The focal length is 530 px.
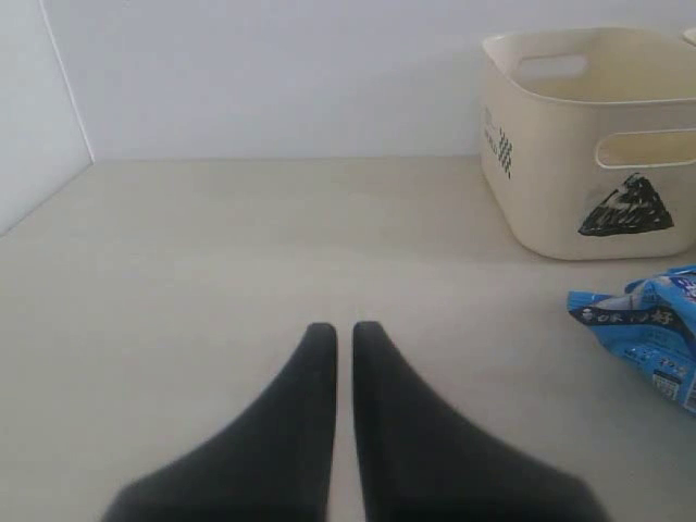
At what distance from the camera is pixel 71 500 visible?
0.958 feet

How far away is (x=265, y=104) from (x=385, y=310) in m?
0.342

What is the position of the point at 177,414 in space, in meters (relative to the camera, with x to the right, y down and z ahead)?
(-0.105, 0.111, 0.338)

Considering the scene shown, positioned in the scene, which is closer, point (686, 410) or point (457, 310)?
point (686, 410)

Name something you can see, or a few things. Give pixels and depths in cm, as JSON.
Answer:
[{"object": "triangle bin", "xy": [545, 164], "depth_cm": 40.7}]

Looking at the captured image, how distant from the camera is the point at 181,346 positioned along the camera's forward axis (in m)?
0.392

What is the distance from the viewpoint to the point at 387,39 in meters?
0.591

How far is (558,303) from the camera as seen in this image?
409 millimetres

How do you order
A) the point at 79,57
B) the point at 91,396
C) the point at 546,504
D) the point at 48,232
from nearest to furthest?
the point at 546,504 < the point at 91,396 < the point at 48,232 < the point at 79,57

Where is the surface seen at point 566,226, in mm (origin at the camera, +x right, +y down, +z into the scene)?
(175, -8, 428)

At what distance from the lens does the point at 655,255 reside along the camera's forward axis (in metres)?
0.441

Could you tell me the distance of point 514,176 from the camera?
45.3cm

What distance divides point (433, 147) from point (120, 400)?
17.83 inches

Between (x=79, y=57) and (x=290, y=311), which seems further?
(x=79, y=57)

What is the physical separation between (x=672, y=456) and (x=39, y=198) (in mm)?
642

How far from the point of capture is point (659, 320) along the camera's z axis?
29.3 centimetres

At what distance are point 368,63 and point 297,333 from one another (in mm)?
347

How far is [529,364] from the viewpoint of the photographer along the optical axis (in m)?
0.357
